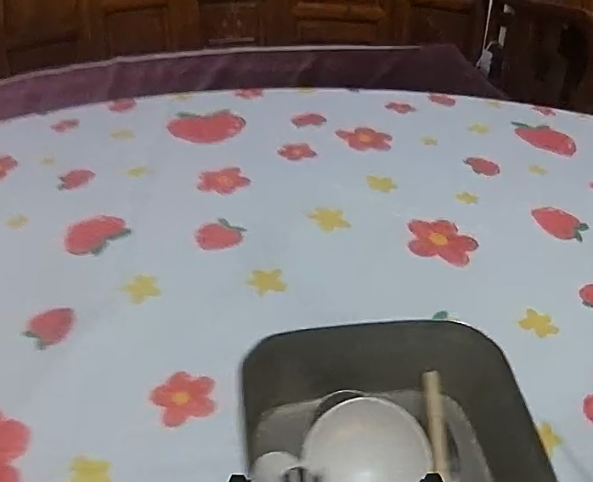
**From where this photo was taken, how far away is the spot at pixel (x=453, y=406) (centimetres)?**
Around 25.8 centimetres

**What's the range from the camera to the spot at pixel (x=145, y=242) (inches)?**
Around 14.7 inches

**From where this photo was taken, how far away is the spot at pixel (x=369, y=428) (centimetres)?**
Around 21.2 centimetres

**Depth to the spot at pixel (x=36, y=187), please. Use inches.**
Around 17.6 inches

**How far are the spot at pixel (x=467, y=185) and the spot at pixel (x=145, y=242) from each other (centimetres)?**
Around 27.8 centimetres

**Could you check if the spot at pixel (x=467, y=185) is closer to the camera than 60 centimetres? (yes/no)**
Yes

